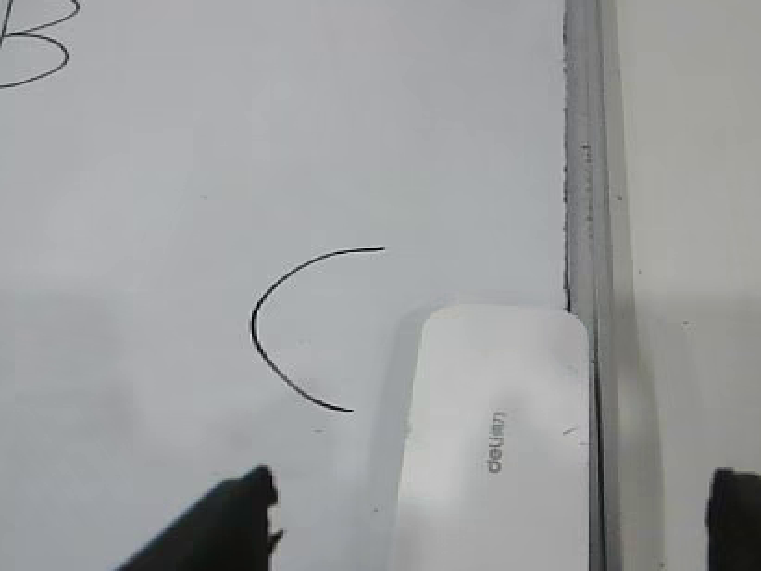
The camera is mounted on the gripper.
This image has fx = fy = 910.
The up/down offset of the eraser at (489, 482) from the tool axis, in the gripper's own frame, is 9 cm down.
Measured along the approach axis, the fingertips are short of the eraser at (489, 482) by 14 cm.
